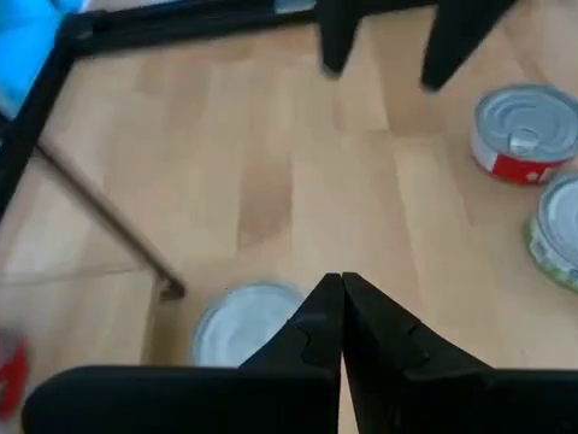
- At what distance from the camera does pixel <519, 211> appear?
1: 57.8 cm
2: 29.1 cm
3: 7.3 cm
4: 14.6 cm
- 2: 29.1 cm
- How much farther from the camera is pixel <363, 53> than pixel <506, 363>?
1: 28.3 cm
2: 18.2 cm
- 2: 18.2 cm
- Pixel <152, 35> — depth?
1: 29.6 cm
2: 49.6 cm
3: 10.6 cm
4: 17.7 cm
- 2: 49.6 cm
- Guess how far pixel <577, 21> is from the lens.
1: 84.6 cm
2: 38.7 cm
- 2: 38.7 cm
- Is the camera closer to pixel <47, 93> than to pixel <330, 171>?
1: No
2: Yes
- 1: No
- Straight-line distance, pixel <152, 35> to pixel <330, 171>?
1: 31.8 cm
2: 10.5 cm
3: 6.1 cm
4: 18.3 cm
- 1: 31.8 cm
